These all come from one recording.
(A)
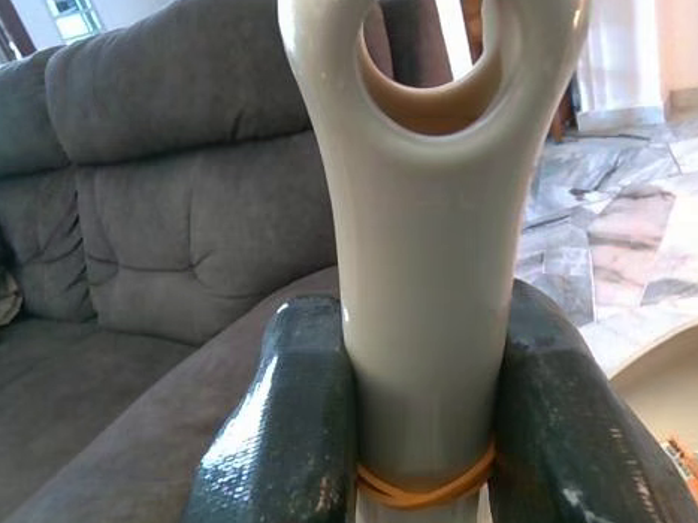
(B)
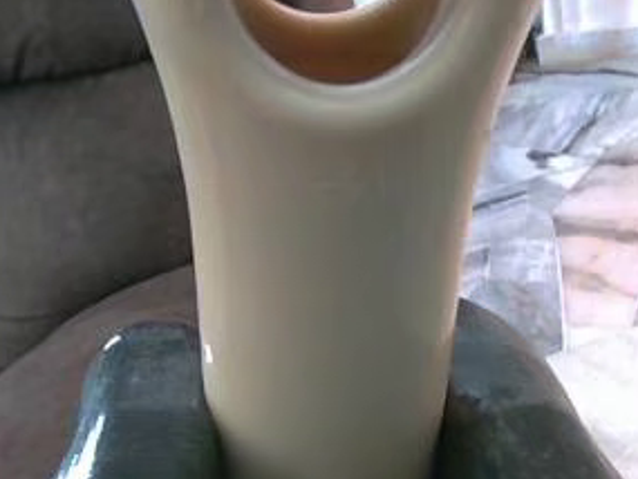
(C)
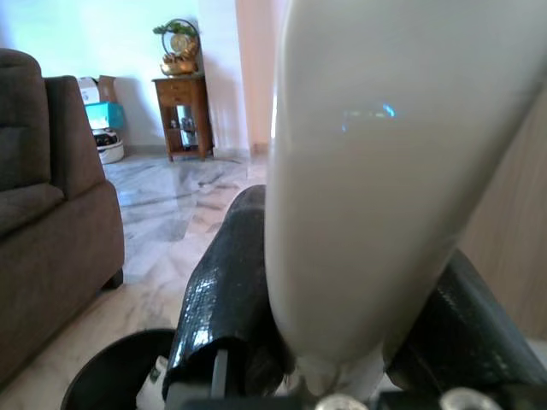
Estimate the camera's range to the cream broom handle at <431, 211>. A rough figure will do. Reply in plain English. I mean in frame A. 6 centimeters or so.
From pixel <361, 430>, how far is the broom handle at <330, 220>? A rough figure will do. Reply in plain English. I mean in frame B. 2 centimeters or so.
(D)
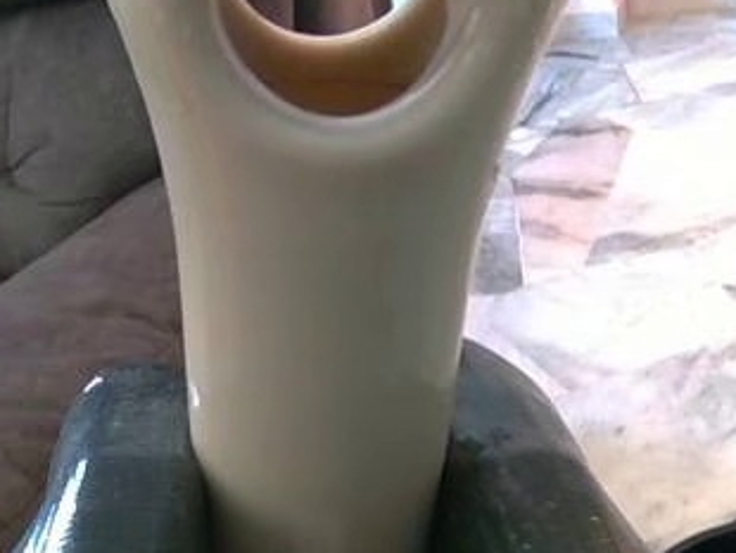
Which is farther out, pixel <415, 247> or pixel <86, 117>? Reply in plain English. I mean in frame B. Pixel <86, 117>.
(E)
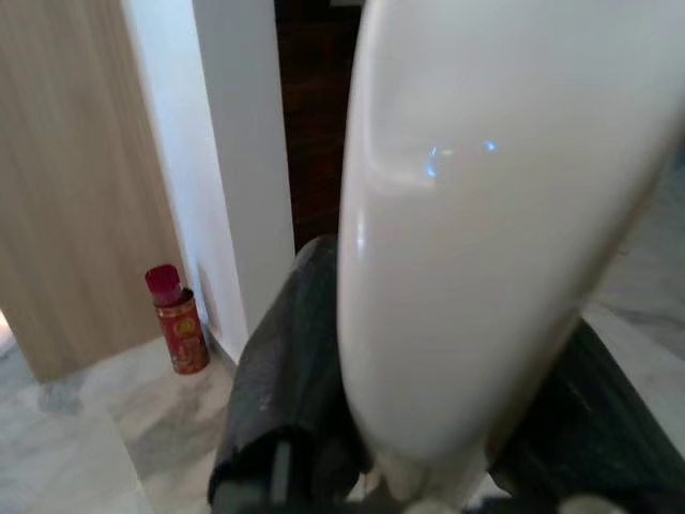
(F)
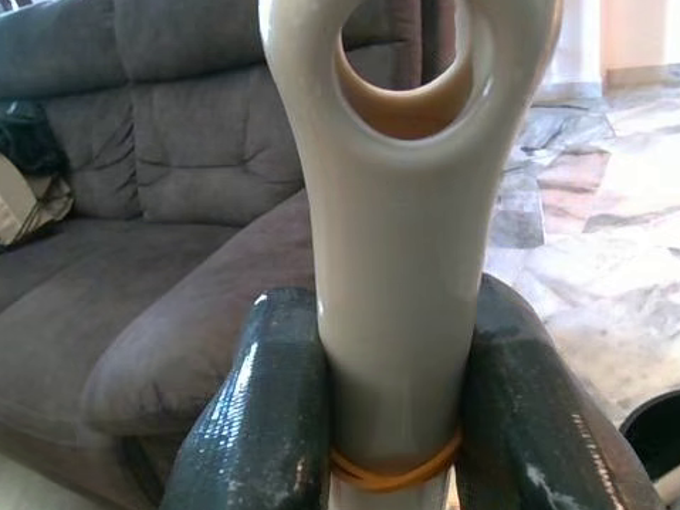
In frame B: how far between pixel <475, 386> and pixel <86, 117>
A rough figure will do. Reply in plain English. Somewhere around 79 centimeters.
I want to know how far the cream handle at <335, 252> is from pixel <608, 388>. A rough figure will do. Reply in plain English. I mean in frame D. They're about 145 centimeters apart.
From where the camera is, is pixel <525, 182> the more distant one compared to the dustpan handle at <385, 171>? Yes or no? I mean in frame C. yes
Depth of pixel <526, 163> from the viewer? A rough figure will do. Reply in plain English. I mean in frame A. Its depth is about 6 centimeters.
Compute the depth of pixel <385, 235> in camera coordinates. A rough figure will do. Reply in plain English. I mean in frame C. I'd say 7 centimeters.
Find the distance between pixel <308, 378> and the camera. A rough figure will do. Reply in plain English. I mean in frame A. 7 centimeters, roughly.
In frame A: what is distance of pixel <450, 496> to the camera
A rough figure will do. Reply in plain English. It's roughly 8 centimeters from the lens.
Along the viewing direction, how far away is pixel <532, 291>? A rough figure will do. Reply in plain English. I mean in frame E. Looks like 6 centimeters.
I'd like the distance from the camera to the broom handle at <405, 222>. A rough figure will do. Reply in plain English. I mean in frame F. I'd estimate 6 centimeters.
